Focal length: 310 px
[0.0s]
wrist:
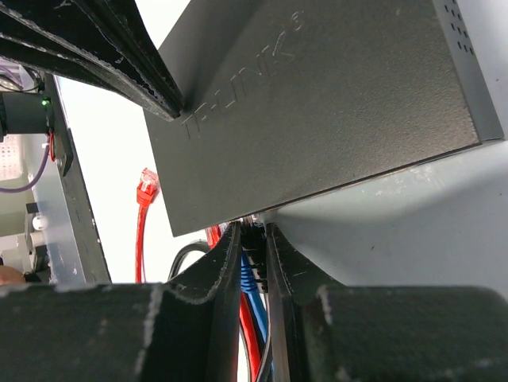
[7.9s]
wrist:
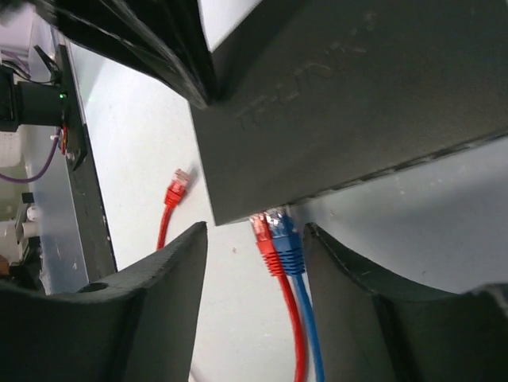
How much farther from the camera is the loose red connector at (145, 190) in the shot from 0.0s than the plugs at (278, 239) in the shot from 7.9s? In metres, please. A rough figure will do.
0.08
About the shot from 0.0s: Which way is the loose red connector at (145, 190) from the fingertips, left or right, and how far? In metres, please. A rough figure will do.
0.09 to the left
